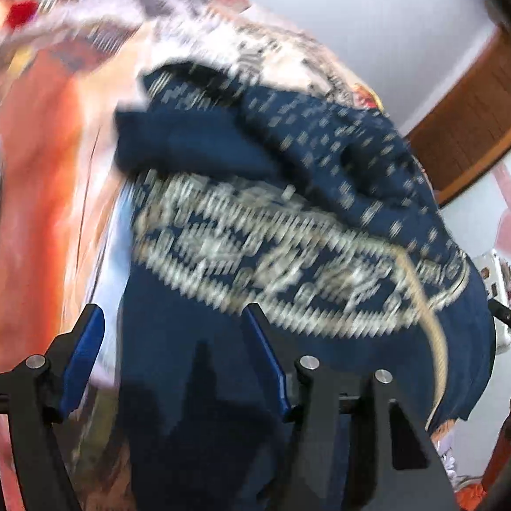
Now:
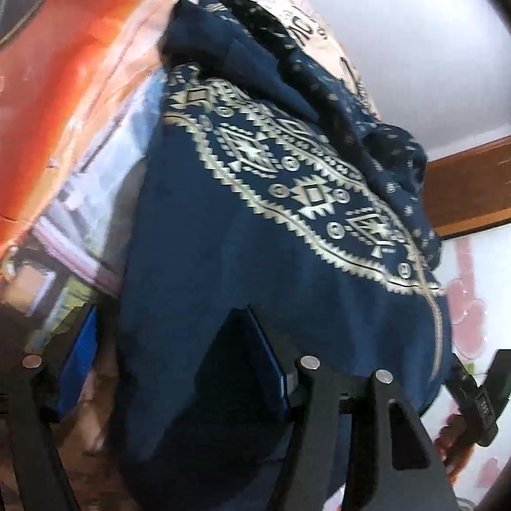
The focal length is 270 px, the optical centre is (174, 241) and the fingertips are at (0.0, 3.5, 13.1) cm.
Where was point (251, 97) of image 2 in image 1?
[211, 177]
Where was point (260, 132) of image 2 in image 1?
[219, 223]
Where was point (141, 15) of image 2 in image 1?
[87, 146]
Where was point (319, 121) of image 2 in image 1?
[283, 171]
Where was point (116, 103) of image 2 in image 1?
[95, 244]
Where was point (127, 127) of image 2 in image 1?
[110, 261]
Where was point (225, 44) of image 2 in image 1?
[164, 143]
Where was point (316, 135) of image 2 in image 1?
[279, 192]
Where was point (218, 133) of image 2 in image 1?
[177, 246]
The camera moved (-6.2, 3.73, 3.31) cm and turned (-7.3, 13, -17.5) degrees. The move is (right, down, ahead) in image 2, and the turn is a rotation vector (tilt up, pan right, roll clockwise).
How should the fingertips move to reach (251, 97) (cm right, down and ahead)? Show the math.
In image 1: (211, 177)
Lens distortion: too large to triangulate
Depth ~ 18.8 cm
Right of the camera ~ 6.2 cm
Down from the camera ~ -11.6 cm
From the fingertips = (right, down, depth) - fingertips = (6.2, -11.6, 18.8) - (0.0, 3.5, 13.1) = (6.2, -15.1, 5.7) cm
If I closed now, would that point be between the fingertips? no
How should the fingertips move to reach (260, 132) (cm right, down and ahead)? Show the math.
In image 1: (219, 223)
Lens distortion: too large to triangulate
Depth ~ 15.8 cm
Right of the camera ~ 5.6 cm
Down from the camera ~ -7.1 cm
From the fingertips = (right, down, depth) - fingertips = (5.6, -7.1, 15.8) - (0.0, 3.5, 13.1) = (5.6, -10.6, 2.7) cm
If I closed now, would that point be between the fingertips? no
